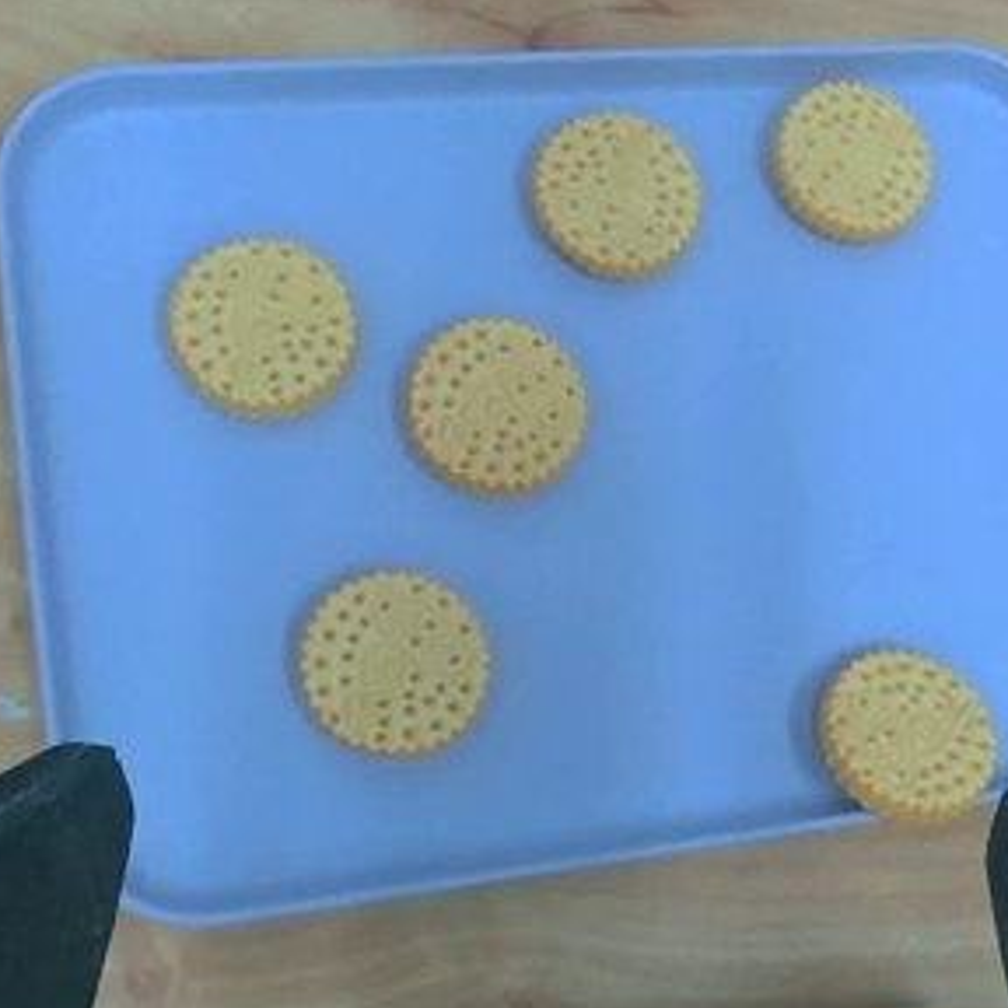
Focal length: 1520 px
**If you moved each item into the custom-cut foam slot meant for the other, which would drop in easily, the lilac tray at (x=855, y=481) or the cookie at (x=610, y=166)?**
the cookie

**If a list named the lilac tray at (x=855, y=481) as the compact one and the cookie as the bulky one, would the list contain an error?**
yes

